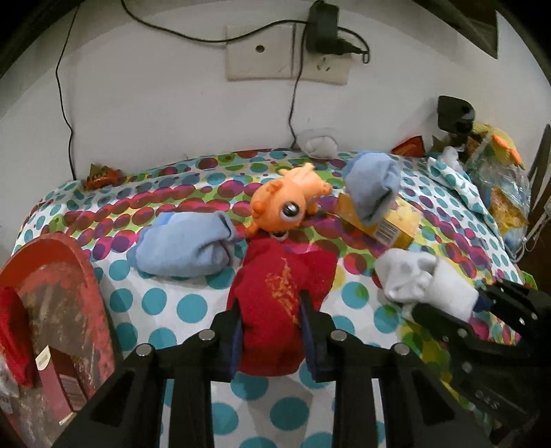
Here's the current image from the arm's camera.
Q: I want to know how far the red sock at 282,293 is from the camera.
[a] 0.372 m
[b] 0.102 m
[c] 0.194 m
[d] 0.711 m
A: [b] 0.102 m
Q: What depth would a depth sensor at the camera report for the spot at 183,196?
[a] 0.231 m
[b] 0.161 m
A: [a] 0.231 m
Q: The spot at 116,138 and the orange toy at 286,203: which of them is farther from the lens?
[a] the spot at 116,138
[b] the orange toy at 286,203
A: [a] the spot at 116,138
